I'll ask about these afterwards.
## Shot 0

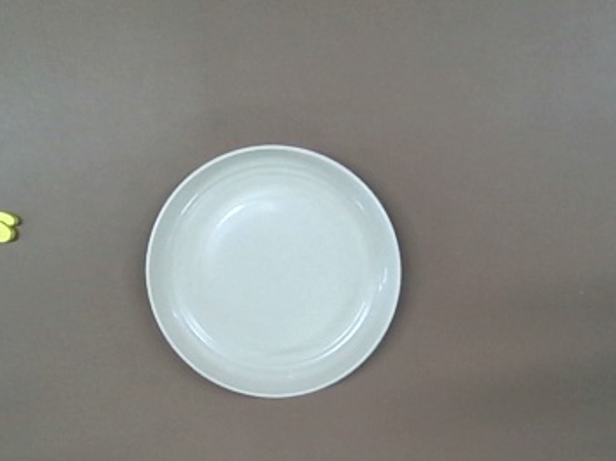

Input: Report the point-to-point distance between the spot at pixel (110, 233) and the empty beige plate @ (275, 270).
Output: around 13.7 centimetres
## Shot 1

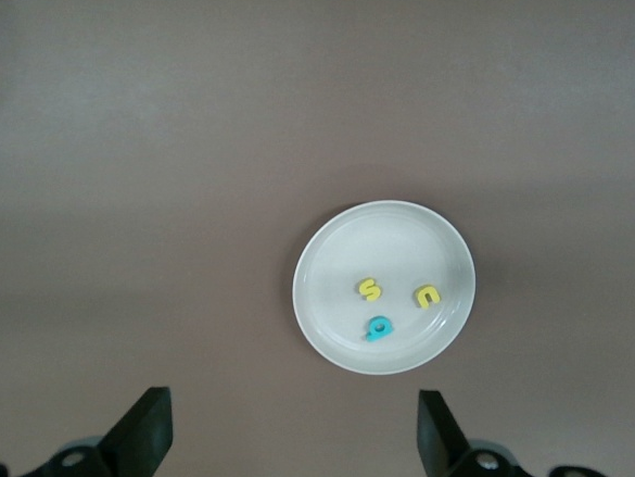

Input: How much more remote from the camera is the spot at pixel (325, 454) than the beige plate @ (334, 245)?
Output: around 7.3 centimetres
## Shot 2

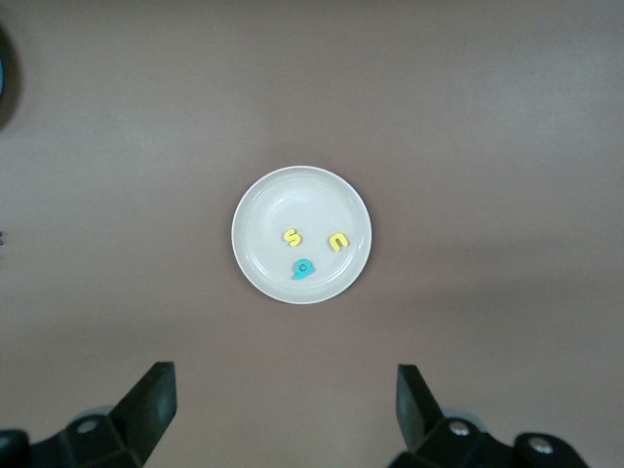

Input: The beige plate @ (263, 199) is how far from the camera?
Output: around 54.1 centimetres
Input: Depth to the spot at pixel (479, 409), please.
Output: around 59.3 centimetres
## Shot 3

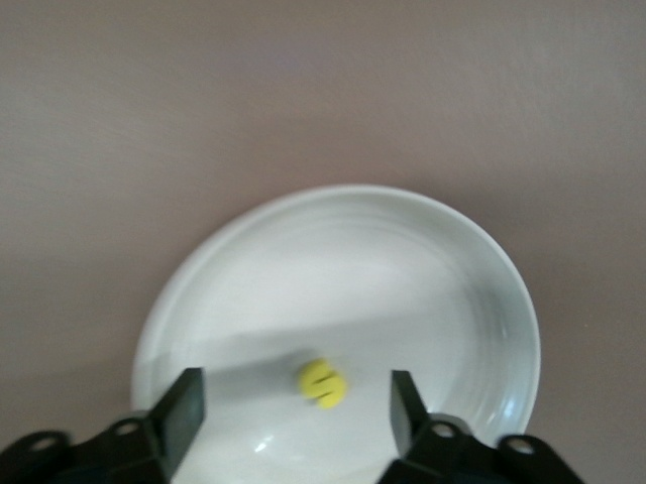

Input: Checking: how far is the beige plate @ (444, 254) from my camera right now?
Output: around 19.5 centimetres
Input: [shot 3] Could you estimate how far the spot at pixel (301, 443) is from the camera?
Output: around 21.0 centimetres
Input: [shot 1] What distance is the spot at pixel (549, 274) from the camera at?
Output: around 47.4 centimetres
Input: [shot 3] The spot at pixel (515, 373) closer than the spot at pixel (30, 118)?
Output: nope
